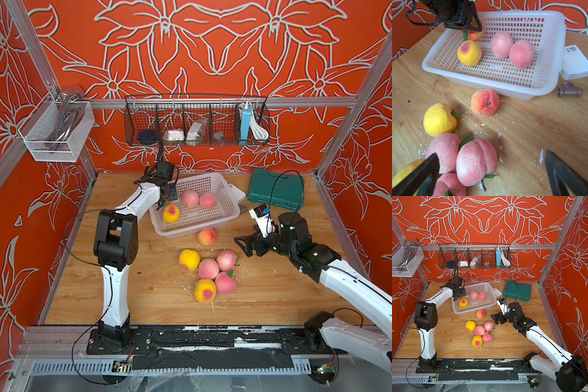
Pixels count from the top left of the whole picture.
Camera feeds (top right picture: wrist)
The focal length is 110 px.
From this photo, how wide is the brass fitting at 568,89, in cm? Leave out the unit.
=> 3.7
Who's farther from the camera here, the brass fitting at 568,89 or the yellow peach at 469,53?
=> yellow peach
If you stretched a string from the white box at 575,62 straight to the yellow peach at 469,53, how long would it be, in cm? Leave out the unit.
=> 31.9
